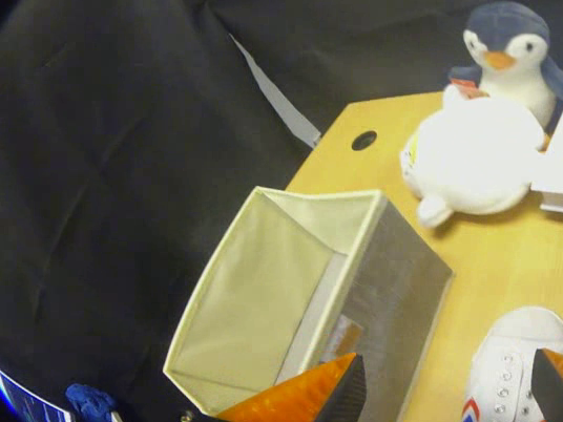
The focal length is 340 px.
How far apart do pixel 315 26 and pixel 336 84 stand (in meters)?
0.200

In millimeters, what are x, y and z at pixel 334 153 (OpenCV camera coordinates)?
(108, -139, 725)

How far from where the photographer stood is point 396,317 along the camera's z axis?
0.281 metres

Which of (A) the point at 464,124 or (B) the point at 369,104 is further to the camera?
(B) the point at 369,104

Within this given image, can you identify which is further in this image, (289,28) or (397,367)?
(289,28)

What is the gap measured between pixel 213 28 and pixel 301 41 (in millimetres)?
338

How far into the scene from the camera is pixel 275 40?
35.01 inches

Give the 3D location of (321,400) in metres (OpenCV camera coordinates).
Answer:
(0.007, 0.075, 0.106)

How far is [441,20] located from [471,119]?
1.201 ft

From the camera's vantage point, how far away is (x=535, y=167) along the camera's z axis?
0.909 feet

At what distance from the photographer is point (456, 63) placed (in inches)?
22.51

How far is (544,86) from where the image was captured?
300 mm

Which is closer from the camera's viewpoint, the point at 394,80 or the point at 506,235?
the point at 506,235

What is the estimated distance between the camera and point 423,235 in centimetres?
41.4

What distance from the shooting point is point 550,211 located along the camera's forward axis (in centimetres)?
29.8

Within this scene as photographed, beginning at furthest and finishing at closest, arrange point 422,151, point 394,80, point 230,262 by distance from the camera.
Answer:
point 394,80, point 230,262, point 422,151

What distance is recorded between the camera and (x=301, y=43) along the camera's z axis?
83.5 centimetres

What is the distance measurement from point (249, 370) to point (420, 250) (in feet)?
0.950

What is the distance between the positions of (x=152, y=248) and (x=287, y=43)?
740mm

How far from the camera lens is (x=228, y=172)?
1.082m

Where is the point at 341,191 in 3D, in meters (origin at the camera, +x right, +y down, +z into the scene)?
(0.109, -0.040, 0.619)

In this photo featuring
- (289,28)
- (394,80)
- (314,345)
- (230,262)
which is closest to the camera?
(314,345)

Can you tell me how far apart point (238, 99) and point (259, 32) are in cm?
24.8
